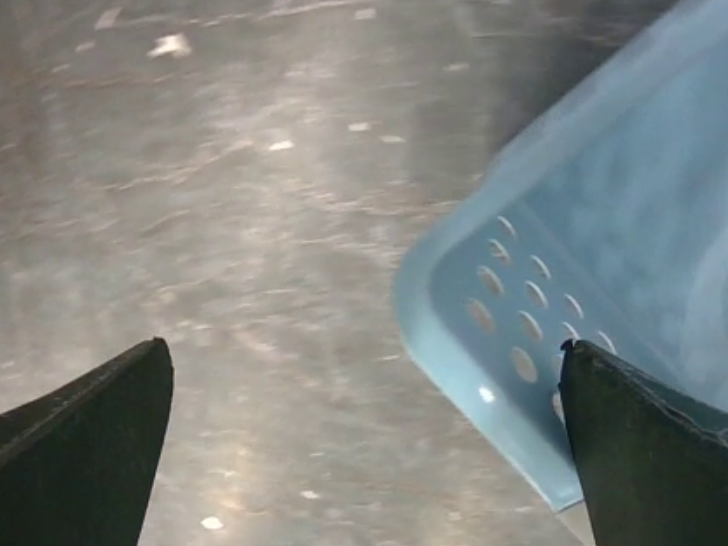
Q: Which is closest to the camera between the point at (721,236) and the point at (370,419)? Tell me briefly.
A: the point at (721,236)
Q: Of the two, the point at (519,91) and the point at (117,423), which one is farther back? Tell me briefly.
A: Probably the point at (519,91).
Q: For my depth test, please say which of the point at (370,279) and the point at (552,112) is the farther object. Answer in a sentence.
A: I'd go with the point at (370,279).
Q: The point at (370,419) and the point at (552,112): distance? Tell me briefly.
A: Approximately 5.1in.
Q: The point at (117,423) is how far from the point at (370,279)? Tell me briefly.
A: Just about 4.8in.
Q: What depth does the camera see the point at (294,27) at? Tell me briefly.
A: Roughly 7.9in.
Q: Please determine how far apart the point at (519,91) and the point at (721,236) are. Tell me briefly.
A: Looks like 2.8in.
